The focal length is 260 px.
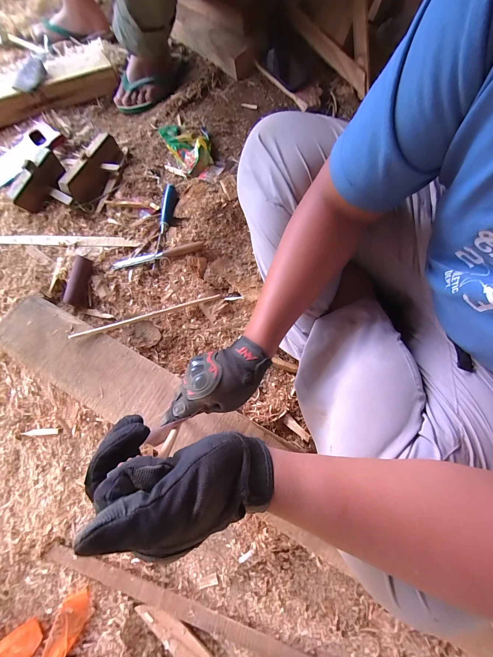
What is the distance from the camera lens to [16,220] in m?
0.62

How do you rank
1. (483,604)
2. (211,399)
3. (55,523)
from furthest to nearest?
(55,523) > (211,399) > (483,604)

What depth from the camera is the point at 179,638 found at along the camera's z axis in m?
0.42

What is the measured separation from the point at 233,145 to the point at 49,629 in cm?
105.9

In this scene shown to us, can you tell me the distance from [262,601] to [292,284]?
0.52 meters

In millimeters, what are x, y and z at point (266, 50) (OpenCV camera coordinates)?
(58, -788, 732)

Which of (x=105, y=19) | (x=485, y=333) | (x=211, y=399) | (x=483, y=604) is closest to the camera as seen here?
(x=483, y=604)

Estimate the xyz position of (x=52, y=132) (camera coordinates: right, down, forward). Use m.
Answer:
(-0.518, -0.524, 0.689)

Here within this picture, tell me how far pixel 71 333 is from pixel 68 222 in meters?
0.30

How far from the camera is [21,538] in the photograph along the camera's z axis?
0.47 metres

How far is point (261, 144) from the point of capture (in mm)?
397

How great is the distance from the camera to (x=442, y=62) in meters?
0.18

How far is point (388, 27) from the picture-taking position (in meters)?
0.75

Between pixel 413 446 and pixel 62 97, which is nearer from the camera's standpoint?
pixel 413 446

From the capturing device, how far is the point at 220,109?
2.360 feet

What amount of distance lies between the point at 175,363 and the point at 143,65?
0.82 metres

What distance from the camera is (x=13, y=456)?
50.6 centimetres

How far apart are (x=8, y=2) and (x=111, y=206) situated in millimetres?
1193

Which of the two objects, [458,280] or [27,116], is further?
[27,116]

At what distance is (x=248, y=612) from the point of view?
42.5cm

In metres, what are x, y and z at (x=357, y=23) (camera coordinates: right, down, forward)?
(0.267, -0.731, 0.619)

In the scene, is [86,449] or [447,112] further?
[86,449]

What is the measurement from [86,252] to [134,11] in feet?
1.70
